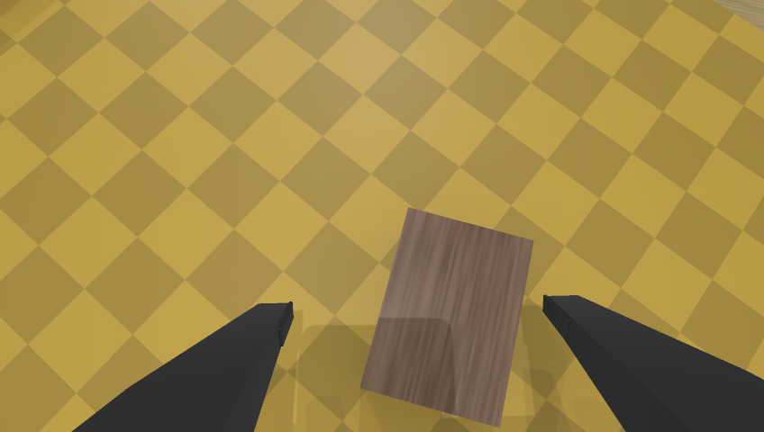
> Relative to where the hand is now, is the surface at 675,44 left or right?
right
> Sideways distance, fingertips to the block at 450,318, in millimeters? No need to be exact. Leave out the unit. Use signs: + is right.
8
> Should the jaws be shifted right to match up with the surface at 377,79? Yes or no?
no
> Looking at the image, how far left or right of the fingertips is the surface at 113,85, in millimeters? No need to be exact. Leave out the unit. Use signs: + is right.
-105
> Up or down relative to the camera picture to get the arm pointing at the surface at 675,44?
up
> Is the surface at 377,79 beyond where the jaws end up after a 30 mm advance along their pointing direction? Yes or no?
yes
